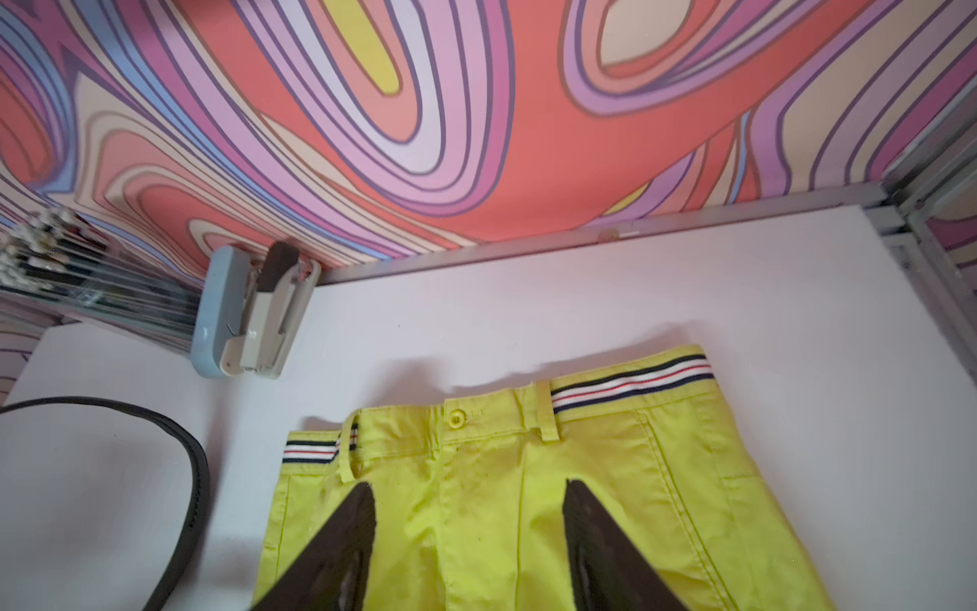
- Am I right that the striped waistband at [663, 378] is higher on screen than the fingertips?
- Yes.
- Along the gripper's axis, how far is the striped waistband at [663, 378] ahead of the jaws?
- 16.8 centimeters.
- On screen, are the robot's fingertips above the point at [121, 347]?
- No.
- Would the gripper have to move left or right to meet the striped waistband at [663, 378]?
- Right.
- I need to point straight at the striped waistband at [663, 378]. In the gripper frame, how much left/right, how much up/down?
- 15.7 centimeters right / 9.0 centimeters down.
